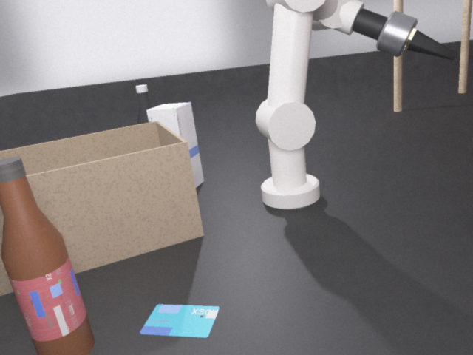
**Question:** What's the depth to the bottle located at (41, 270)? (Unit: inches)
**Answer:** The camera is 15.4 inches from the bottle located at (41, 270).

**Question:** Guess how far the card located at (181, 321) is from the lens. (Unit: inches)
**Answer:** About 18.7 inches.

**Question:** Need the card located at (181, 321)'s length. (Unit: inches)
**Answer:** It comes to about 3.3 inches.

